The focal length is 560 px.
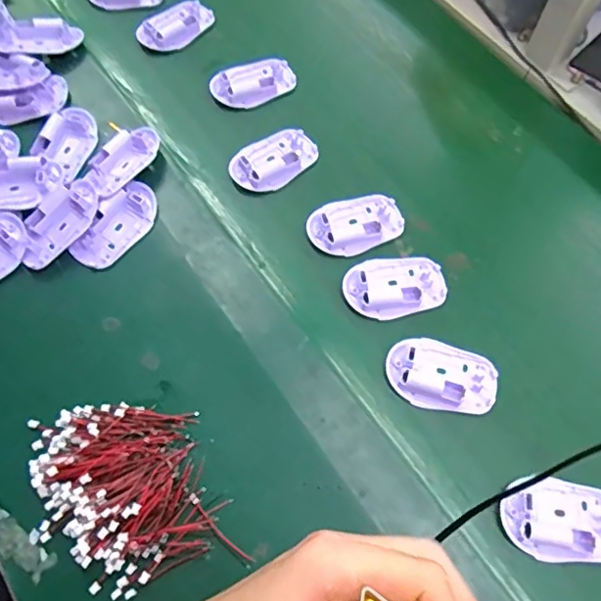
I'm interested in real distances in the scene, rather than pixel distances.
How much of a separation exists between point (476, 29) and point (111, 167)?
0.452m

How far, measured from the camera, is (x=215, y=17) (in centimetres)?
67.2

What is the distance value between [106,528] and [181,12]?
56.3 centimetres

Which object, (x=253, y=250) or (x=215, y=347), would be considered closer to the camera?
(x=215, y=347)

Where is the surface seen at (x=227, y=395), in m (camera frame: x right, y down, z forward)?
(-0.063, 0.082, 0.483)

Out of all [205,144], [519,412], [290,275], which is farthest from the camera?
[205,144]

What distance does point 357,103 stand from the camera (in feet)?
2.084

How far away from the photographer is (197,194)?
57.1 centimetres

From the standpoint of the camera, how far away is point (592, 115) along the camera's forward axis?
61.1 centimetres

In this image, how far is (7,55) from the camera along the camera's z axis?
605mm

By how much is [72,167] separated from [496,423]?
1.566 ft

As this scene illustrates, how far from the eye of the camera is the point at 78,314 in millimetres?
513

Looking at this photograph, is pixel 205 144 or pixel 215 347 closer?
pixel 215 347

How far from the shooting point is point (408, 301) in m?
0.519

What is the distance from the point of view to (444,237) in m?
0.559

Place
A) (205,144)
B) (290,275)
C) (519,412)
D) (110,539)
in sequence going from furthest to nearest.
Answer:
1. (205,144)
2. (290,275)
3. (519,412)
4. (110,539)

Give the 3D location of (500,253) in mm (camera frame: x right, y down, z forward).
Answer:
(196, -47, 551)

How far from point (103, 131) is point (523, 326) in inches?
18.36

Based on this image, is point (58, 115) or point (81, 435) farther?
point (58, 115)

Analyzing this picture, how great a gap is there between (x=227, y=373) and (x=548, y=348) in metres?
0.290

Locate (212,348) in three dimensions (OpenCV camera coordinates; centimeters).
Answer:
(-7.8, 4.3, 50.1)

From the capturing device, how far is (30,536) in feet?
1.435

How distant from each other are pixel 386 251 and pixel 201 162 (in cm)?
21.6
